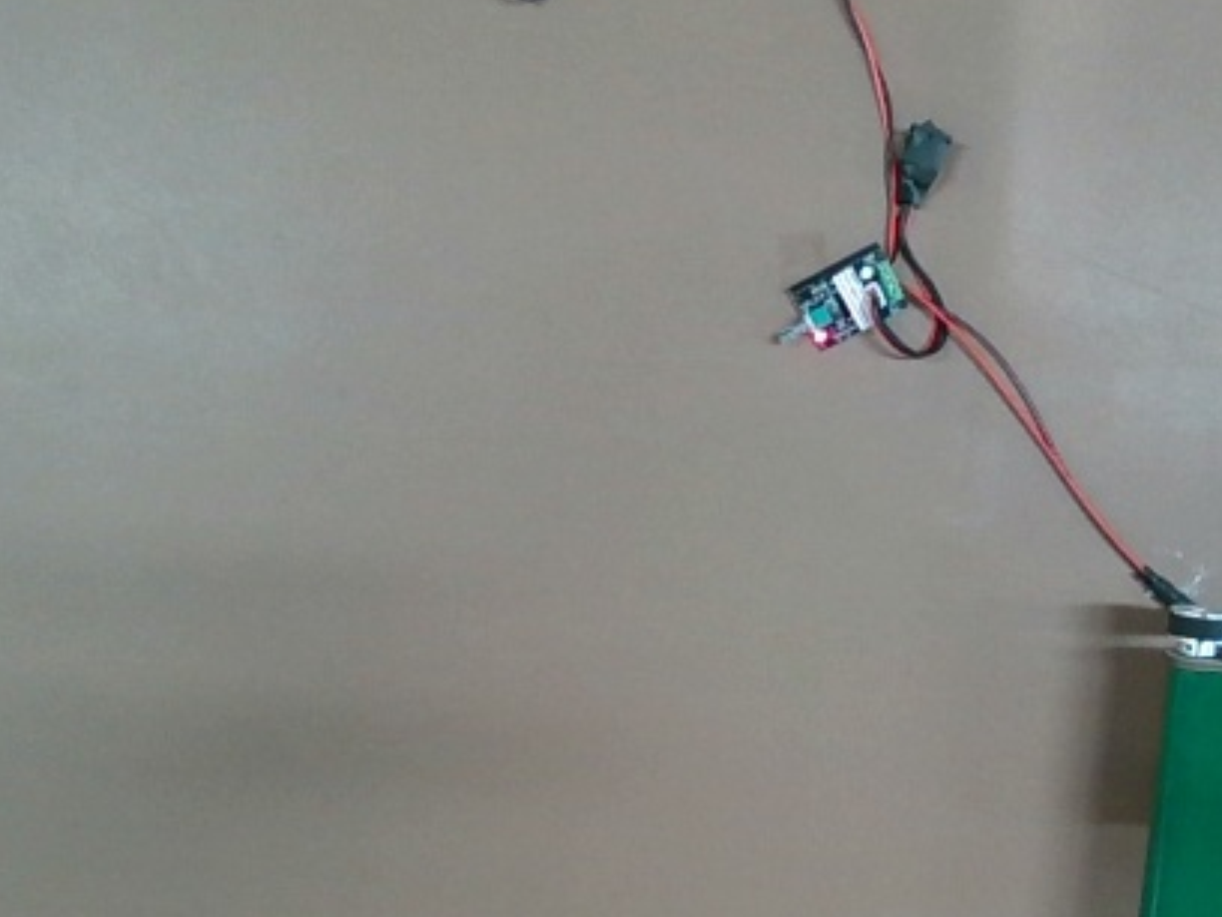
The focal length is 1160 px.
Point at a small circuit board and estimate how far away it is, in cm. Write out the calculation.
Pixel: (846, 298)
Endpoints: (780, 332), (895, 275)
Size in pixels = √((895 - 780)² + (332 - 275)²) = 128 px
Physical size ≈ 6.3 cm
Depth = focal length × physical size / size in pixels = 1160 × 6.3 / 128 = 57.1 cm
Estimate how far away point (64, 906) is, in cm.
60.2
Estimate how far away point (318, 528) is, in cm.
58.3
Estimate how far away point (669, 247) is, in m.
0.570
